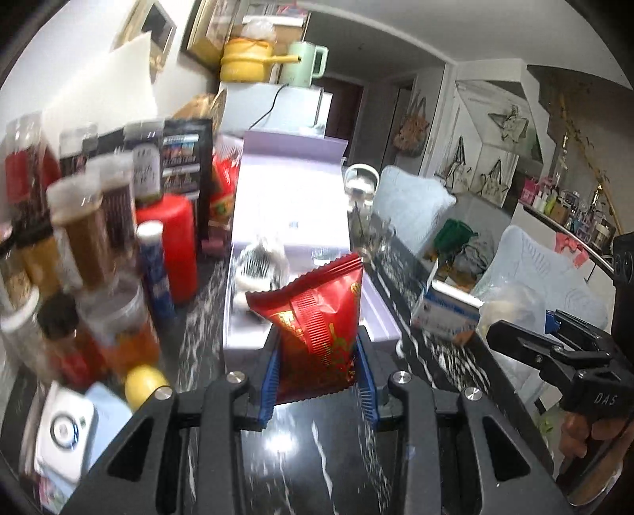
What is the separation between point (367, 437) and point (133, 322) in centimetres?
27.9

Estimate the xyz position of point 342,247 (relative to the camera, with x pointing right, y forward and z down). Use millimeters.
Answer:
(51, 464, -38)

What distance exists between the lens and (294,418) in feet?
0.766

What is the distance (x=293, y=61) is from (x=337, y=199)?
72.3cm

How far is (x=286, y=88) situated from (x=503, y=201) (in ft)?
8.164

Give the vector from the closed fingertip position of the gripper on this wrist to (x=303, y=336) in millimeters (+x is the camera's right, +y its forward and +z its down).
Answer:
(-4, -40, -9)

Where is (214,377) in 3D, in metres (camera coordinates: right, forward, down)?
(-0.121, 0.254, 0.132)

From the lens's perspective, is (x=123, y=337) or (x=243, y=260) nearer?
(x=123, y=337)

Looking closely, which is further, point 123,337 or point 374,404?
point 123,337

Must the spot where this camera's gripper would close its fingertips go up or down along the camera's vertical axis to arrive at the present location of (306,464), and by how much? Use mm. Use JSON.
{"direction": "down", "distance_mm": 165}

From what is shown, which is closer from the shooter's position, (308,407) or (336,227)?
(308,407)

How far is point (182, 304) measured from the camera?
1.121 feet

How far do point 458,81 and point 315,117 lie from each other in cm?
161.3

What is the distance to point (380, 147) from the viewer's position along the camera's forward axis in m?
2.998

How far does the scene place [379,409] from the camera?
0.067 metres

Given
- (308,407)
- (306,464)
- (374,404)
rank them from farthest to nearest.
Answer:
(308,407) > (306,464) > (374,404)

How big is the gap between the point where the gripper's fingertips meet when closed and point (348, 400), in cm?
18.9

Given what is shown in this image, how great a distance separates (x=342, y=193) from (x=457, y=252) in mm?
1921

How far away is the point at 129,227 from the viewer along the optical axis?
0.684 ft

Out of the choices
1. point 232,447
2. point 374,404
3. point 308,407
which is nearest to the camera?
point 232,447

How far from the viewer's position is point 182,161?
335 millimetres

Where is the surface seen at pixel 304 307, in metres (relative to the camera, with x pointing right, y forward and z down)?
(-0.004, 0.097, 0.016)

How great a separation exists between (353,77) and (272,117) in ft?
10.527

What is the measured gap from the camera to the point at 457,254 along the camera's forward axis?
1.953 metres

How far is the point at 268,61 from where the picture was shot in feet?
2.419

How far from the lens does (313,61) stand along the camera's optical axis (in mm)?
813

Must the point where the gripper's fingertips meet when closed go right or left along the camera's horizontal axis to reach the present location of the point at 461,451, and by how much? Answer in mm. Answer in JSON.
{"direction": "right", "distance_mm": 44}
